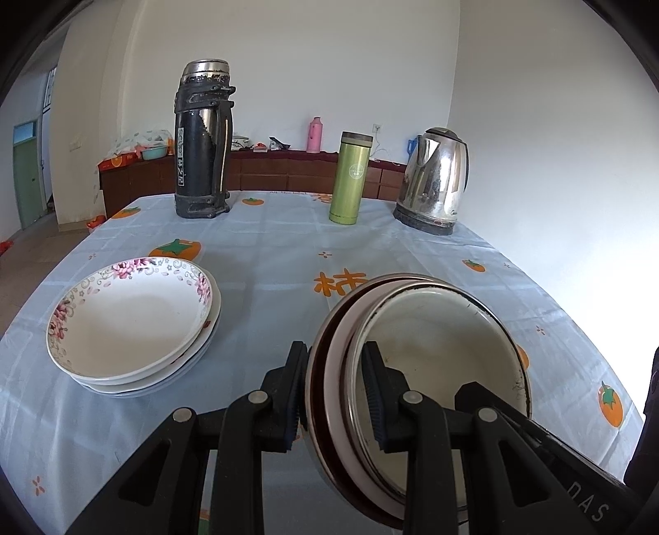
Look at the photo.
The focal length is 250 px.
<question>Range to the steel kettle at x=437, y=181? Roughly is fine.</question>
<answer>Around 50 cm</answer>
<question>Tell which is farther away: the table at x=268, y=255 or the green tumbler at x=350, y=177.</question>
<answer>The green tumbler</answer>
<question>The black flask at x=204, y=140 is how far from the spot at x=375, y=70? Roughly is fine.</question>
<answer>Around 240 cm</answer>
<question>depth check: the spot at x=548, y=301 vs the spot at x=382, y=403, which is farther</question>
<answer>The spot at x=548, y=301</answer>
<question>depth from camera for the black flask at x=204, y=140
Roughly is fine.</question>
<answer>Around 37 cm</answer>
